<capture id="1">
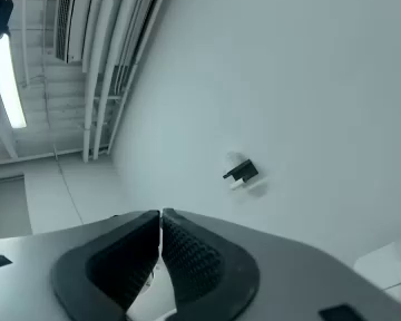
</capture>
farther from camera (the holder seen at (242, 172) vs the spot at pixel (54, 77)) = spot at pixel (54, 77)
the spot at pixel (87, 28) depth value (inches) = 36
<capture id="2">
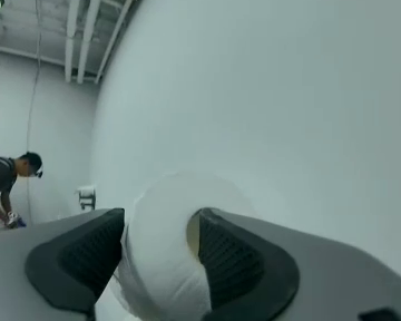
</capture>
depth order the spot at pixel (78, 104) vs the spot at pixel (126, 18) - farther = spot at pixel (78, 104)
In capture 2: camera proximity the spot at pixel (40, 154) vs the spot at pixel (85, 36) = spot at pixel (85, 36)
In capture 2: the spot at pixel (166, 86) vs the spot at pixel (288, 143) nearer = spot at pixel (288, 143)
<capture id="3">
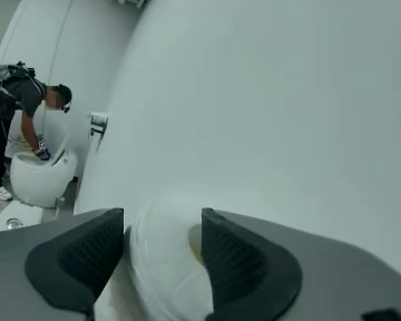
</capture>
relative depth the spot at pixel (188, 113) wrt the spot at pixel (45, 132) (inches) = -49
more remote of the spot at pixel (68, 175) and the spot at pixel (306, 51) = spot at pixel (68, 175)
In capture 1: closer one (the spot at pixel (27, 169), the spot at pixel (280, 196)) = spot at pixel (280, 196)
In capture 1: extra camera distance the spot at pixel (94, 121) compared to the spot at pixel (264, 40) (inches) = 50
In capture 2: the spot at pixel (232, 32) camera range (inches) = 9
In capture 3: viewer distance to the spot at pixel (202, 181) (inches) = 8
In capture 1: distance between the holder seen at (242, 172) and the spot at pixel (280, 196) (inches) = 10
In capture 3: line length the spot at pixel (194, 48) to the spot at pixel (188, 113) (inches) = 6
